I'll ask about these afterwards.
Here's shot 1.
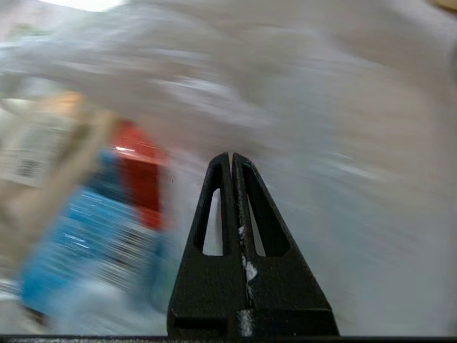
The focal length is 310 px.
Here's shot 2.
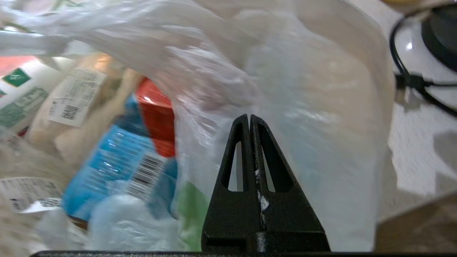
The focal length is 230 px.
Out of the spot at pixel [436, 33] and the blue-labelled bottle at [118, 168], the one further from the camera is the spot at pixel [436, 33].
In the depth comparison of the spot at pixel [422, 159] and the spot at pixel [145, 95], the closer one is the spot at pixel [145, 95].
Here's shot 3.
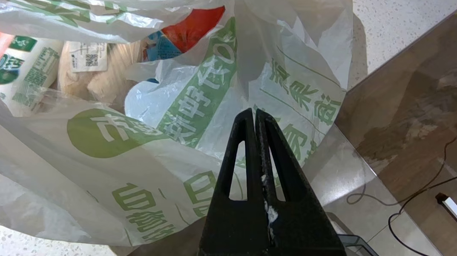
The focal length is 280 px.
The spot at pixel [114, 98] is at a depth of thirty centimetres.
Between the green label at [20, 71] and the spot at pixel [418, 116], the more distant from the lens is the spot at pixel [418, 116].
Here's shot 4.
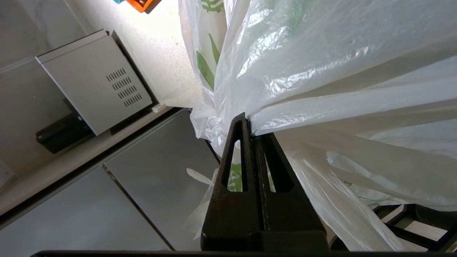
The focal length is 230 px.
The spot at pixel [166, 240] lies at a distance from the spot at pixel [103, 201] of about thirty centimetres.
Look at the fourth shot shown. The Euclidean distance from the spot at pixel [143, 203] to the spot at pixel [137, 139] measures twenty-four centimetres.
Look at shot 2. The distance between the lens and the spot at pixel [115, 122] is eighteen centimetres.
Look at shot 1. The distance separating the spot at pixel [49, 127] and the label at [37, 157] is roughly three centimetres.
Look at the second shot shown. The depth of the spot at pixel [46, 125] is twenty-two centimetres.
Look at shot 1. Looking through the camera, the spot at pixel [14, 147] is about twenty-three centimetres away.
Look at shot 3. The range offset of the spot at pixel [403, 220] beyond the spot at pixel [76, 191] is ninety-one centimetres.
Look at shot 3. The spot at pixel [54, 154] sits fifteen centimetres from the camera.
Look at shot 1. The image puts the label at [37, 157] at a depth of twenty-three centimetres.
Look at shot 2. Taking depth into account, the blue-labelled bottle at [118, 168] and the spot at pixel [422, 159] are twenty-eight centimetres apart.
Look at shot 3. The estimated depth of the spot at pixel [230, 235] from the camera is eight centimetres.
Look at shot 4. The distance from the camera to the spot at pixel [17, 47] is ninety-eight centimetres.
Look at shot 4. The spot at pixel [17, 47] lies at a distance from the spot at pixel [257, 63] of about one hundred twenty-nine centimetres.
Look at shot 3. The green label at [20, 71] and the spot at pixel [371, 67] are thirty-eight centimetres apart.
